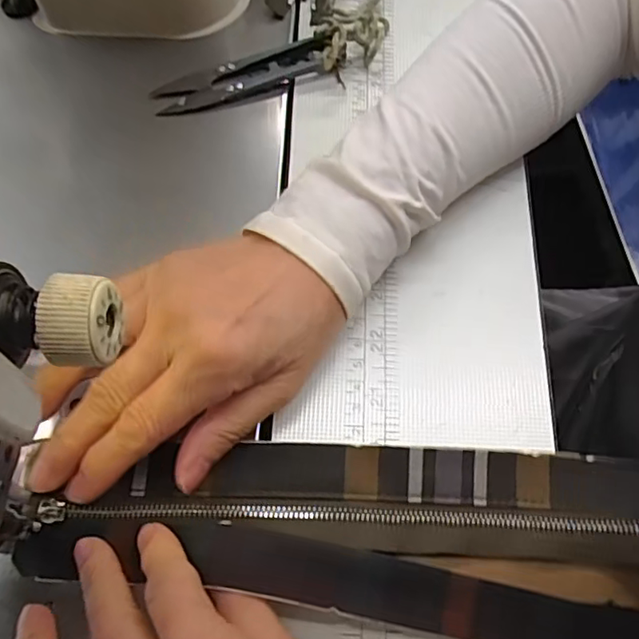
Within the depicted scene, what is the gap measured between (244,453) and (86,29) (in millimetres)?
255

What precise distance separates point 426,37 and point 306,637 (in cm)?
31.3

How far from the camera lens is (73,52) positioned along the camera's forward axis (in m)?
0.326

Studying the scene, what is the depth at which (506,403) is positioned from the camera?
247 mm

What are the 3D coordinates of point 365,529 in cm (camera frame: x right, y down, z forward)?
(1.8, 8.3, 22.2)

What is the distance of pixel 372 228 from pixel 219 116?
0.405ft

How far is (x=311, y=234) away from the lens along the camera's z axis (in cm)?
23.3

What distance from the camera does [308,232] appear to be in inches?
9.20

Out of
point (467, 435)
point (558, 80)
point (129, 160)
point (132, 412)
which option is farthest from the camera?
point (129, 160)

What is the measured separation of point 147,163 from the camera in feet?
0.984

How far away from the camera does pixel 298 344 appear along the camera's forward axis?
8.70 inches

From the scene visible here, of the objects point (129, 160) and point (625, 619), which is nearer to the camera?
point (625, 619)

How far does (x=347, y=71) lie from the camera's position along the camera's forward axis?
1.054ft

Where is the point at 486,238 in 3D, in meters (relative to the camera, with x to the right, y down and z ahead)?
(0.081, -0.039, 0.284)

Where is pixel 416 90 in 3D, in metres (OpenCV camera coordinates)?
(0.043, -0.100, 0.260)

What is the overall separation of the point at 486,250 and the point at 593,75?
9.2cm

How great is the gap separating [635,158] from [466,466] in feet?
1.754

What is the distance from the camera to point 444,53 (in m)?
0.265

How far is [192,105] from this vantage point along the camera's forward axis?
1.023 ft

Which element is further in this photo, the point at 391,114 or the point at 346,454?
the point at 391,114

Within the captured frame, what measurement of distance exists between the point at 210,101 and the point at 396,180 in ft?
0.414

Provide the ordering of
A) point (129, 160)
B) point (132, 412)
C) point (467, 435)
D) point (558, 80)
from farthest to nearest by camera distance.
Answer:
1. point (129, 160)
2. point (558, 80)
3. point (467, 435)
4. point (132, 412)
